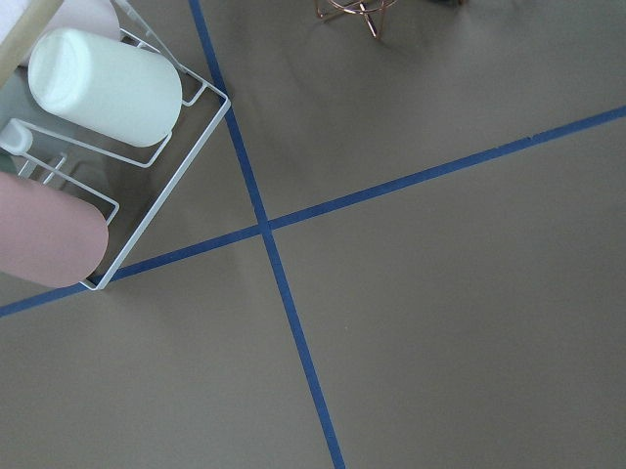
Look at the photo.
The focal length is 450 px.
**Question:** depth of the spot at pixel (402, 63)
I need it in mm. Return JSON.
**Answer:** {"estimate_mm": 441}

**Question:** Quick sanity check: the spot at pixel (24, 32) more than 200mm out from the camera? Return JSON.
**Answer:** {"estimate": true}

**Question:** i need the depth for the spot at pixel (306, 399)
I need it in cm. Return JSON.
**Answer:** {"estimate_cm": 42.7}

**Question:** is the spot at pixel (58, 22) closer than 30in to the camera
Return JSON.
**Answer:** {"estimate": true}

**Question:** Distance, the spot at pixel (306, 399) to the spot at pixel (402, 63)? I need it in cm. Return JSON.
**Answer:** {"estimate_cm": 33.4}

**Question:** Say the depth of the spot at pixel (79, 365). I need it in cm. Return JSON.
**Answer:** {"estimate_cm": 43.9}

